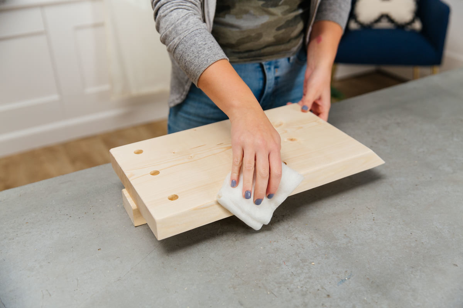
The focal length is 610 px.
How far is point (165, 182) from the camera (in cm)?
94.7
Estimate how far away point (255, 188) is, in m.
0.91
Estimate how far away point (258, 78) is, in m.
1.23
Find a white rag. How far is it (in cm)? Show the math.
Location: (248, 205)
Endpoints: (223, 206), (303, 178)
Size in pixels = sqrt((303 - 223)^2 + (206 - 178)^2) = 85 px
Physical size ≈ 12.9 cm
Distance from the camera = focal length * physical size / size in pixels = 610 * 12.9 / 85 = 92.6 cm
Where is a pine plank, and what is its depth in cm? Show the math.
Location: (211, 163)
Endpoints: (124, 185), (369, 148)
Size in pixels = sqrt((369 - 124)^2 + (185 - 148)^2) = 248 px
Physical size ≈ 40.6 cm
Distance from the camera = focal length * physical size / size in pixels = 610 * 40.6 / 248 = 99.9 cm
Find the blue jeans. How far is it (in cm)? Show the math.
Location: (260, 82)
Endpoints: (167, 124), (305, 69)
Size in pixels = sqrt((305 - 167)^2 + (124 - 69)^2) = 149 px
Physical size ≈ 30.6 cm
Distance from the camera = focal length * physical size / size in pixels = 610 * 30.6 / 149 = 125.3 cm
